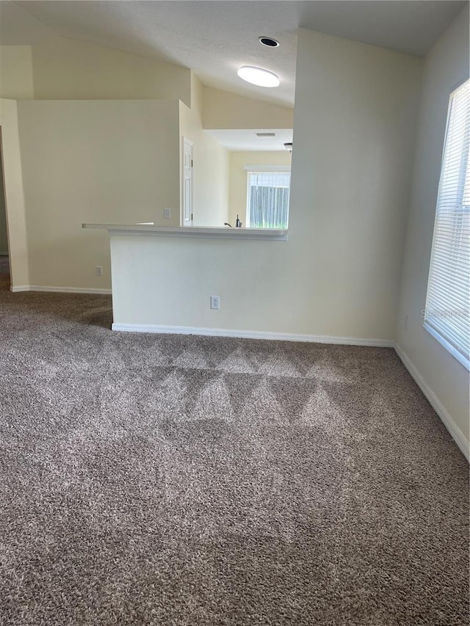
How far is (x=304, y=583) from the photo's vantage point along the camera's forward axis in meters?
1.38

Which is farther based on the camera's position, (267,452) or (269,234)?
(269,234)

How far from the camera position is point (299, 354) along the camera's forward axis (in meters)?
3.52

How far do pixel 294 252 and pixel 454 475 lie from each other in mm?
2248

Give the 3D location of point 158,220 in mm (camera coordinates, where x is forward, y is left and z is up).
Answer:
(5270, 961, 1159)

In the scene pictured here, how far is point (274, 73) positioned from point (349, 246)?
2243 millimetres

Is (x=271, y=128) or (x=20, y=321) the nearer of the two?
(x=20, y=321)

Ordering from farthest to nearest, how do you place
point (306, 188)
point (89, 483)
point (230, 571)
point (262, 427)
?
point (306, 188) → point (262, 427) → point (89, 483) → point (230, 571)

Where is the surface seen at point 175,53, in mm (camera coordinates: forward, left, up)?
(4594, 645, 2830)

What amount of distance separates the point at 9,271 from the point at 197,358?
5266 millimetres

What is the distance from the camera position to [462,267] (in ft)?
7.72

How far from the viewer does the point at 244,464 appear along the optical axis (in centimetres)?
201

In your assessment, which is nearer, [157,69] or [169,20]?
[169,20]

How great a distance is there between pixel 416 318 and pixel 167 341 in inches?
81.4

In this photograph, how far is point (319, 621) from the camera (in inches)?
49.7

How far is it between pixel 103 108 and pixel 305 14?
2945 mm

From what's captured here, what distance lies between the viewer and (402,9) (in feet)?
8.50

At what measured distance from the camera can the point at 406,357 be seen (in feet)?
10.9

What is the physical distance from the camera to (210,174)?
7.12 m

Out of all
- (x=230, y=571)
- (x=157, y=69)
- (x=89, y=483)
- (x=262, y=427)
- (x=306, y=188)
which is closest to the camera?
(x=230, y=571)

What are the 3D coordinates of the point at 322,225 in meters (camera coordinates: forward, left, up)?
(3.65, -0.76, 0.76)

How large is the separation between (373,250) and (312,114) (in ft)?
4.09

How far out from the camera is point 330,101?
344 centimetres
